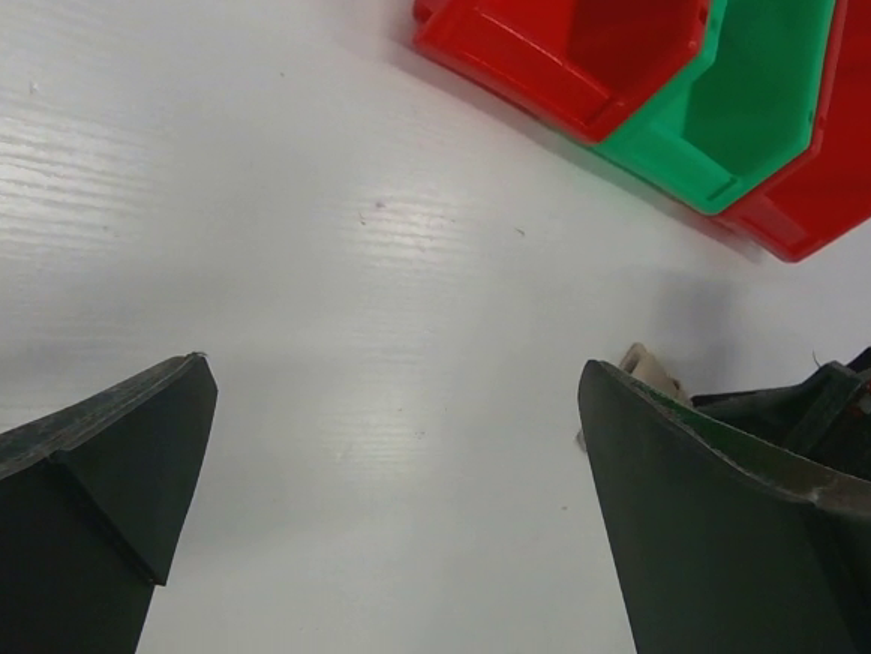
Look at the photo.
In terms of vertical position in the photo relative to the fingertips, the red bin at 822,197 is further up.
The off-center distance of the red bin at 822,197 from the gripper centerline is 0.293 m to the right.
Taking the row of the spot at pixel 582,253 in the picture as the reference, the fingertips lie below it.
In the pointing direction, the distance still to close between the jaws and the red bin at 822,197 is 0.270 m.
